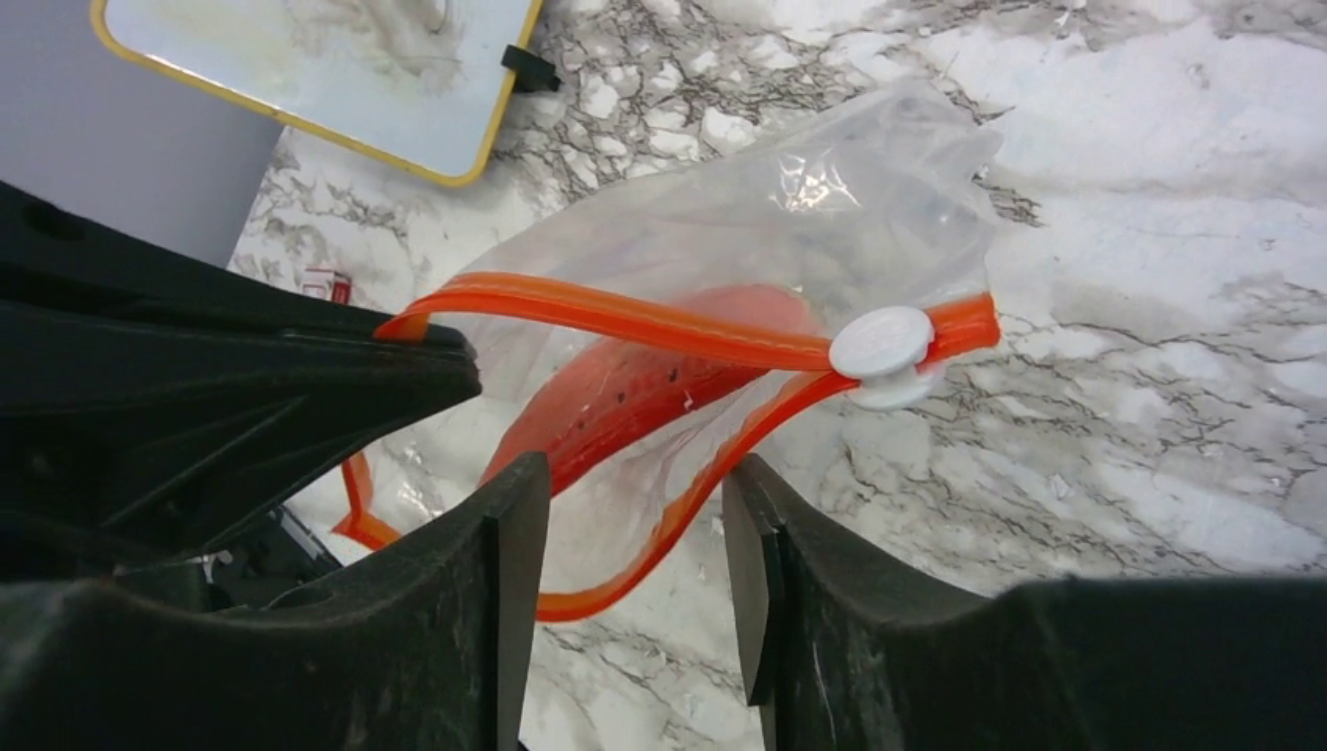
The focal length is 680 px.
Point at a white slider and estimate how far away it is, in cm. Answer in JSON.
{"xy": [877, 348], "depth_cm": 12.4}
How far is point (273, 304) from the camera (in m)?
0.136
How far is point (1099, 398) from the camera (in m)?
0.285
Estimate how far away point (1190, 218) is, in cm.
27.7
